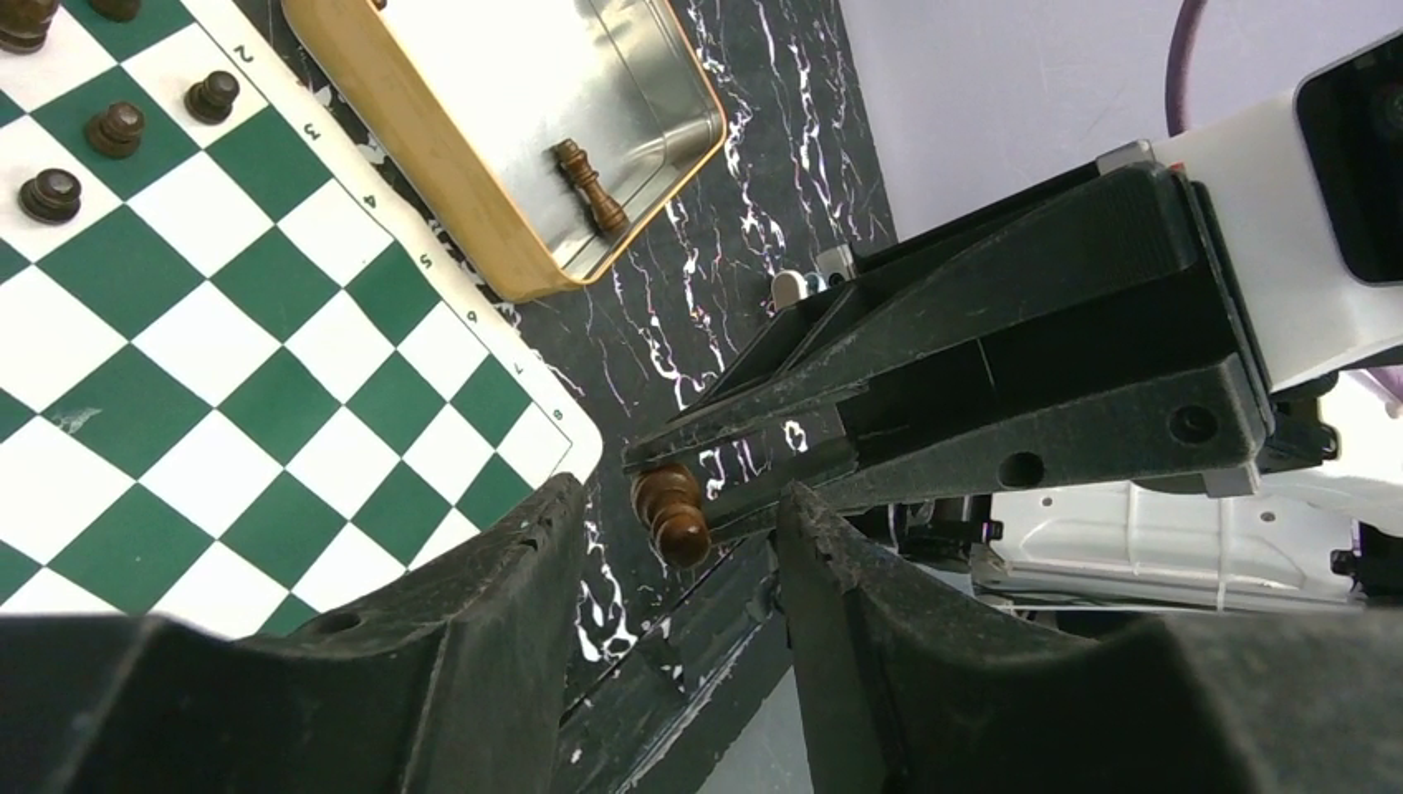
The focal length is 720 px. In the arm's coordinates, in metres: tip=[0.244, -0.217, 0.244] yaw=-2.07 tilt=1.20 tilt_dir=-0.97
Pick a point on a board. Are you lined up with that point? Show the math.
Board: pixel (285, 412)
Where the gripper would land if it went straight down: (668, 488)
Error right in the picture ~ 0.003 m
Error up in the picture ~ 0.029 m
Picture right, in the arm's axes = (cos(yaw), sin(yaw)) = (cos(-2.07), sin(-2.07)) = (-0.479, -0.878)
Picture up, in the arm's axes = (-sin(yaw), cos(yaw)) = (0.878, -0.479)
Move = error right * picture right + error up * picture up = 0.003 * (-0.479, -0.878) + 0.029 * (0.878, -0.479) = (0.024, -0.017) m
New position = tip + move = (0.244, -0.217) + (0.024, -0.017) = (0.268, -0.234) m
Length of the move = sqrt(0.024**2 + (-0.017)**2) = 0.029 m
Lined up (within 0.02 m)? 0.029 >= 0.02, so no
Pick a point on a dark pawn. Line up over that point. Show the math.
Dark pawn: pixel (50, 194)
Where the gripper would land if it went straight down: (668, 488)
Error right in the picture ~ -0.081 m
Error up in the picture ~ 0.094 m
Picture right, in the arm's axes = (cos(yaw), sin(yaw)) = (cos(-2.07), sin(-2.07)) = (-0.479, -0.878)
Picture up, in the arm's axes = (-sin(yaw), cos(yaw)) = (0.878, -0.479)
Move = error right * picture right + error up * picture up = -0.081 * (-0.479, -0.878) + 0.094 * (0.878, -0.479) = (0.121, 0.026) m
New position = tip + move = (0.244, -0.217) + (0.121, 0.026) = (0.365, -0.191) m
Length of the move = sqrt(0.121**2 + 0.026**2) = 0.124 m
Lined up before the move (within 0.02 m)? 0.124 >= 0.02, so no
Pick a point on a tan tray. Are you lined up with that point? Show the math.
Tan tray: pixel (475, 81)
Where the gripper would land if it went straight down: (668, 488)
Error right in the picture ~ 0.085 m, ignoring height (the point only appears left of the landing spot because of the viewpoint)
Error up in the picture ~ 0.212 m
Picture right, in the arm's axes = (cos(yaw), sin(yaw)) = (cos(-2.07), sin(-2.07)) = (-0.479, -0.878)
Picture up, in the arm's axes = (-sin(yaw), cos(yaw)) = (0.878, -0.479)
Move = error right * picture right + error up * picture up = 0.085 * (-0.479, -0.878) + 0.212 * (0.878, -0.479) = (0.145, -0.176) m
New position = tip + move = (0.244, -0.217) + (0.145, -0.176) = (0.389, -0.393) m
Length of the move = sqrt(0.145**2 + (-0.176)**2) = 0.228 m
Lined up (within 0.02 m)? 0.228 >= 0.02, so no
